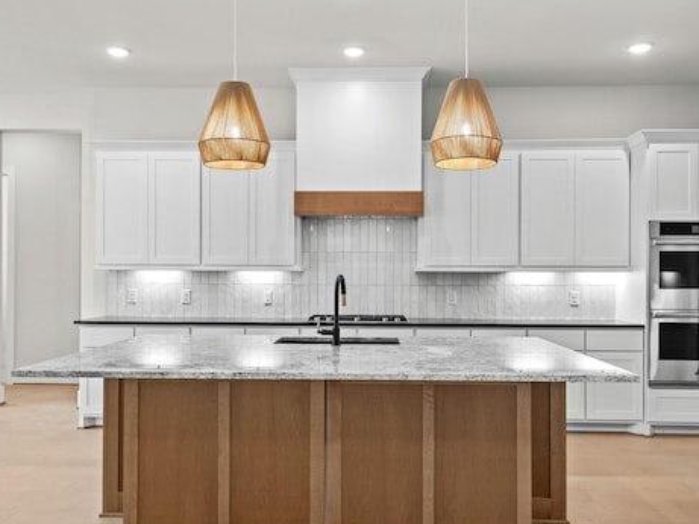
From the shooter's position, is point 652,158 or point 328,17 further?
point 652,158

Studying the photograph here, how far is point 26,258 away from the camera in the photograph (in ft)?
26.3

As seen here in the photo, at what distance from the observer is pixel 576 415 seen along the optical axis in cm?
549

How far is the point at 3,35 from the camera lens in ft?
16.1

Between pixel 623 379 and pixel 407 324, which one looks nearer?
pixel 623 379

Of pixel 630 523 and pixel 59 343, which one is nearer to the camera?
pixel 630 523

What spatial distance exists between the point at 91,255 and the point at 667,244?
191 inches

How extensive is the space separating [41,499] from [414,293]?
3.39 m

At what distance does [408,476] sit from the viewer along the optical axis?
2.91m

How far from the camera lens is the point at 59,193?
26.4 ft

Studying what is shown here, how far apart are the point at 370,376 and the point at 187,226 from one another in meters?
3.63

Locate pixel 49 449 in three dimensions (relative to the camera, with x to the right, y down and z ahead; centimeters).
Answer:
(-210, 131, 487)

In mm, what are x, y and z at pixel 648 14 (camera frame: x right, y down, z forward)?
(1872, -1552, 4448)

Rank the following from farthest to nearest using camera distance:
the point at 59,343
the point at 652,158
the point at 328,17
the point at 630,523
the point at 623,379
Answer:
the point at 59,343, the point at 652,158, the point at 328,17, the point at 630,523, the point at 623,379

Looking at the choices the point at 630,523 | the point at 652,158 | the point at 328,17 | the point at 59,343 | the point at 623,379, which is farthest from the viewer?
the point at 59,343

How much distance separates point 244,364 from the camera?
8.99ft

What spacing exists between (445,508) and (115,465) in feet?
5.43

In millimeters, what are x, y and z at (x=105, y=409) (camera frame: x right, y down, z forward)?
(-1183, 717, 3381)

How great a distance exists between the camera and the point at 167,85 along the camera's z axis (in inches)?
242

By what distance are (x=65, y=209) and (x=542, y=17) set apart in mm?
5799

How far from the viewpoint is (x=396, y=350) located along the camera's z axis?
327 cm

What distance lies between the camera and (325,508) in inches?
115

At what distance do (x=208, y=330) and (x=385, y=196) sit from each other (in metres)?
1.78
